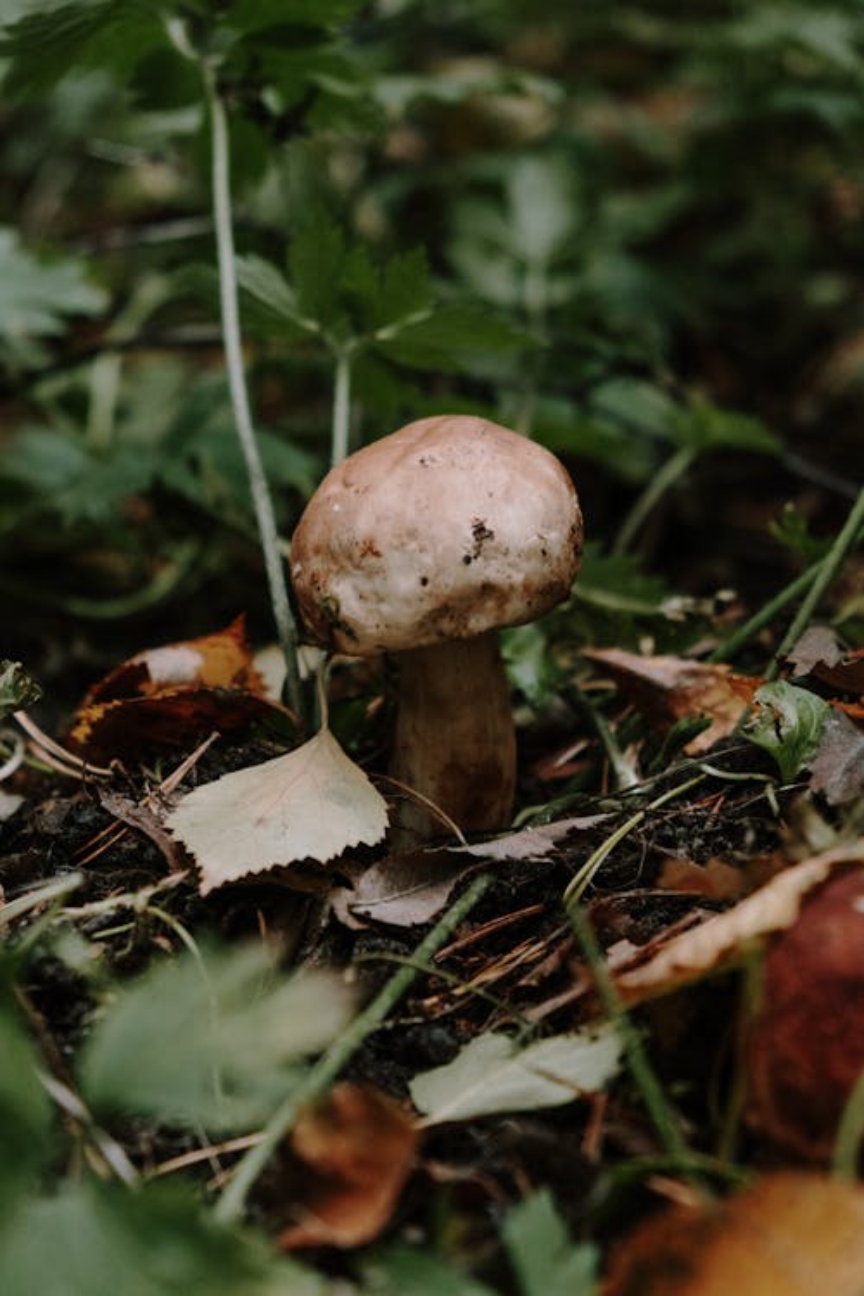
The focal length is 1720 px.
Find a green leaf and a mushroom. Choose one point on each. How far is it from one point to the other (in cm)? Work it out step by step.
Green leaf: pixel (208, 1037), depth ≈ 26.2 cm
Mushroom: pixel (441, 591), depth ≈ 33.5 cm
Difference across the image ≈ 7.9 cm
Depth difference = 33.5 − 26.2 = 7.3 cm
Distance = √(difference across the image² + depth difference²) = √(7.9² + 7.3²) = 10.8 cm
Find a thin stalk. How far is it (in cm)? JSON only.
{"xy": [244, 400], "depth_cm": 41.4}
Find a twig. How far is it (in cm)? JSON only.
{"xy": [339, 1056], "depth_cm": 29.7}
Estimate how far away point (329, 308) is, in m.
0.417
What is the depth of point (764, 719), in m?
0.350
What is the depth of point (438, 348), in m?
0.423
